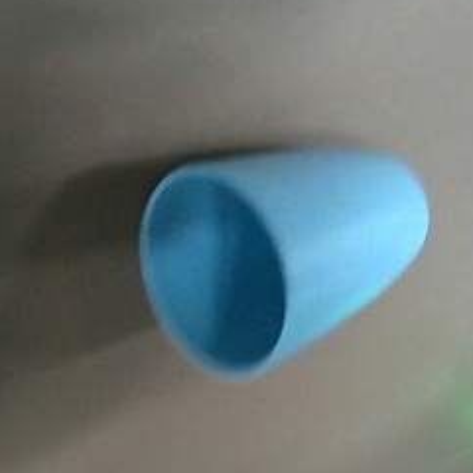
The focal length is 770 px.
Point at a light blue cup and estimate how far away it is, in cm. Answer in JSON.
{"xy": [341, 239], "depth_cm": 26.2}
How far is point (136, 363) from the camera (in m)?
0.319
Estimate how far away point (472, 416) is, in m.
0.576
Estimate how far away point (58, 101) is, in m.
0.247
